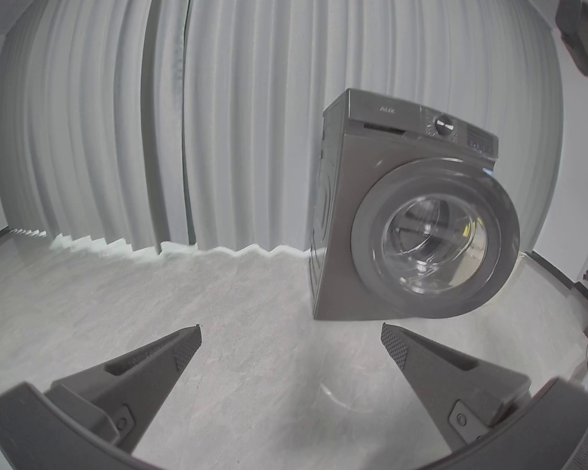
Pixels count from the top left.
Question: Judging from the image, how far is the spot at column 270, row 258 from the spot at column 286, row 108?
Options: 49.7 in | 23.5 in | 34.1 in
Answer: 34.1 in

Question: distance camera the spot at column 270, row 258
Options: 95.1 in | 190.9 in | 383.0 in | 47.4 in
Answer: 47.4 in

Question: Quick one: depth of the spot at column 376, row 317?
Options: 30.6 in | 12.6 in | 19.7 in
Answer: 30.6 in

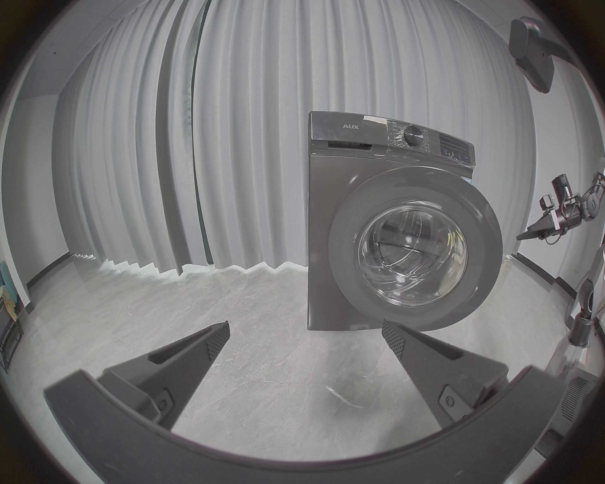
Question: Judging from the image, how far is the spot at column 204, row 125 from the spot at column 368, row 145?
Options: 24.8 in | 16.1 in | 10.5 in | 38.1 in
Answer: 38.1 in

Question: distance camera the spot at column 152, row 228
Options: 8.2 in | 33.7 in | 16.6 in | 4.0 in
Answer: 33.7 in

Question: Quick one: depth of the spot at column 211, row 237?
Options: 89.5 in | 41.5 in | 19.2 in
Answer: 41.5 in

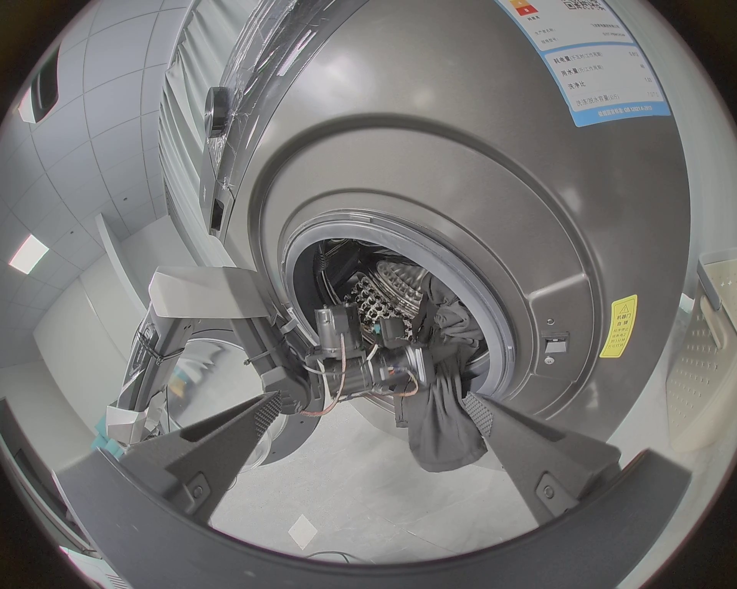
Question: Judging from the image, how far is the spot at column 384, row 376 from the spot at column 303, row 121?
Options: 22.3 in | 46.3 in | 10.8 in | 5.2 in
Answer: 10.8 in

Question: distance camera the spot at column 278, row 163
Options: 6.1 in | 11.5 in
Answer: 6.1 in

Question: Quick one: depth of the spot at column 421, row 223?
Options: 7.8 in | 11.9 in | 5.2 in | 3.4 in
Answer: 5.2 in

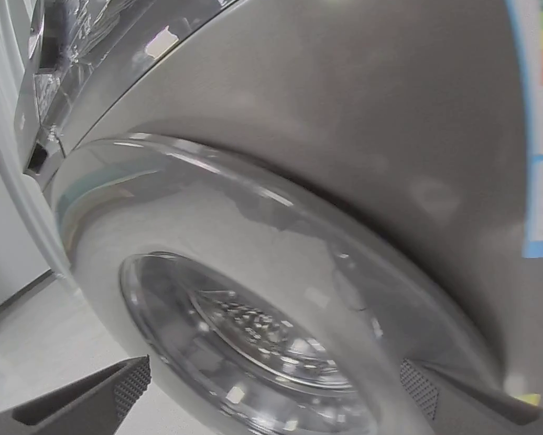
Question: Judging from the image, how far is the spot at column 481, row 261 from the spot at column 500, row 215?
Answer: 0.7 in.

Question: distance camera the spot at column 481, row 261
Options: 3.1 in | 1.4 in
Answer: 3.1 in

Question: Quick one: depth of the spot at column 481, row 50?
Options: 2.1 in | 3.0 in
Answer: 2.1 in

